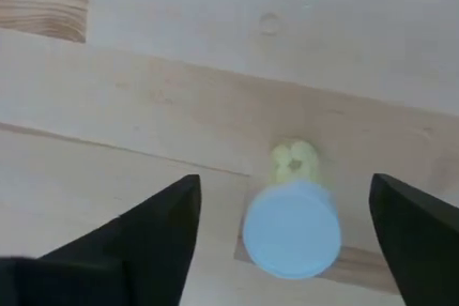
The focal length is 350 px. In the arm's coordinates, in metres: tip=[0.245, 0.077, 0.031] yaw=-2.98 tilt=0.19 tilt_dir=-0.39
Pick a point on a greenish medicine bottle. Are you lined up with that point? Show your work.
Greenish medicine bottle: pixel (292, 230)
Spot straight below the gripper: (287, 189)
Error right in the picture ≈ 0.003 m
Error up in the picture ≈ -0.005 m
Picture right, in the arm's axes = (cos(yaw), sin(yaw)) = (cos(-2.98), sin(-2.98)) = (-0.987, -0.161)
Picture up, in the arm's axes = (-sin(yaw), cos(yaw)) = (0.161, -0.987)
Move = error right × picture right + error up × picture up = 0.003 × (-0.987, -0.161) + (-0.005) × (0.161, -0.987) = (-0.004, 0.004) m
Goal = tip + move = (0.245, 0.077) + (-0.004, 0.004) = (0.241, 0.081) m
Distance to move = √((-0.004)² + 0.004²) = 0.006 m
Lined up (within 0.02 m)? 0.006 < 0.02, so yes
